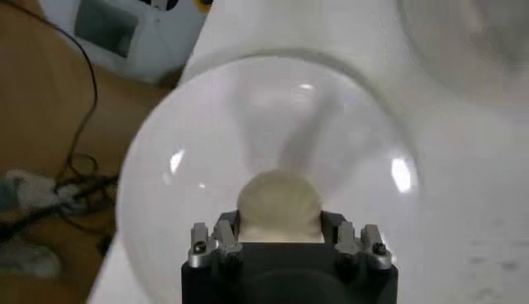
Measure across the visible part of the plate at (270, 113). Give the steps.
Real size ≈ 30.3 cm
Edges: (118, 195), (406, 147)
Apparent size = sqrt((406 - 118)^2 + (195 - 147)^2) = 292 px
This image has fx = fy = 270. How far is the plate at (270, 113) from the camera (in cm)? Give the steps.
Depth = focal length * real size / apparent size = 270 * 30.3 / 292 = 28.0 cm
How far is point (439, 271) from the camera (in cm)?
32.8
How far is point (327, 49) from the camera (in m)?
0.30
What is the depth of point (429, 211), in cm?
32.0
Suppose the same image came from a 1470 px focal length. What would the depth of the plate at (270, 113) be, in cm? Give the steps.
Depth = focal length * real size / apparent size = 1470 * 30.3 / 292 = 152.5 cm
